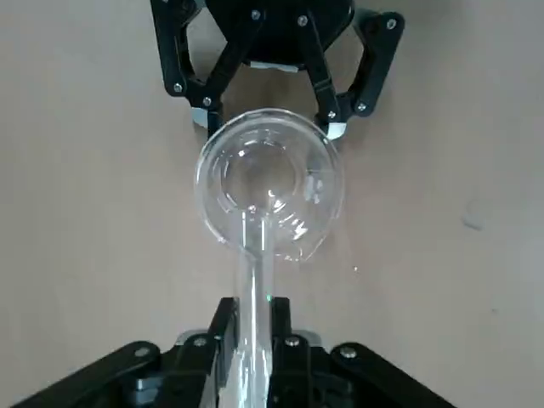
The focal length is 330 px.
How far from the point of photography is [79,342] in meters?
0.269

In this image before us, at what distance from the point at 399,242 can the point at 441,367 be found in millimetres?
130

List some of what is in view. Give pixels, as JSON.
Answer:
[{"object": "clear test tube", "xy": [253, 272]}, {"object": "beaker", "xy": [271, 191]}]

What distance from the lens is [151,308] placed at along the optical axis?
0.889 feet

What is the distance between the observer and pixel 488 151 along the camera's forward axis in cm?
27.9

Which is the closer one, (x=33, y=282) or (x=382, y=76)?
(x=382, y=76)

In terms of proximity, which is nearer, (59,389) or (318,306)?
(59,389)

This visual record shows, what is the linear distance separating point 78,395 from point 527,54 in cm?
36.4

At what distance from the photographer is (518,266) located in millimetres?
297

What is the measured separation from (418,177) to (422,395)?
223 mm

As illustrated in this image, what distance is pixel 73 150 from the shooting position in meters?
0.248

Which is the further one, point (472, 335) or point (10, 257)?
point (472, 335)

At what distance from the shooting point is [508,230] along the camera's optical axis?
291 millimetres

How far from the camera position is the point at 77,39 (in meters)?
0.238

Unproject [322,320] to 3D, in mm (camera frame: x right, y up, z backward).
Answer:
(43, -97, -287)

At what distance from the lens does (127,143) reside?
0.824 ft

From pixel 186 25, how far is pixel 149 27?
0.247 feet

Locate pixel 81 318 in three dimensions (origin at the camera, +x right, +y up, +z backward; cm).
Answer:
(-15.7, -9.0, -26.7)
